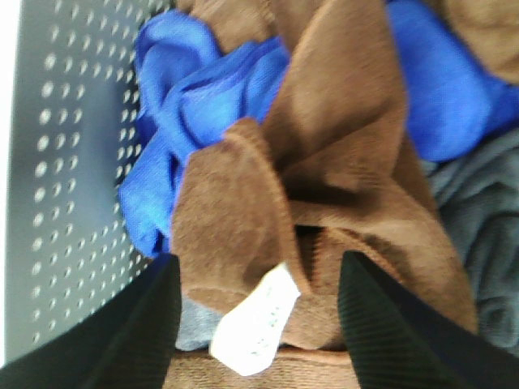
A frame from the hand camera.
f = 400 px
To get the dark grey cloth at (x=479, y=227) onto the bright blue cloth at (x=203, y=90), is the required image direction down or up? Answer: up
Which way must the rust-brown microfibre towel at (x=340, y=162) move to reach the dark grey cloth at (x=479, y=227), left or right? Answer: right
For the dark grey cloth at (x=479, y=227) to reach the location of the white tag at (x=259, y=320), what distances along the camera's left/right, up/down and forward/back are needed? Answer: 0.107 m to the left; 0.020 m down; 0.071 m back
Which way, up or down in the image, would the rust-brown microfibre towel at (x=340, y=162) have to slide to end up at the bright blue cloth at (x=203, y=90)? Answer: up
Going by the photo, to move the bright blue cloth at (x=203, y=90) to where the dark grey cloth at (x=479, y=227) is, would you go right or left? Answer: right
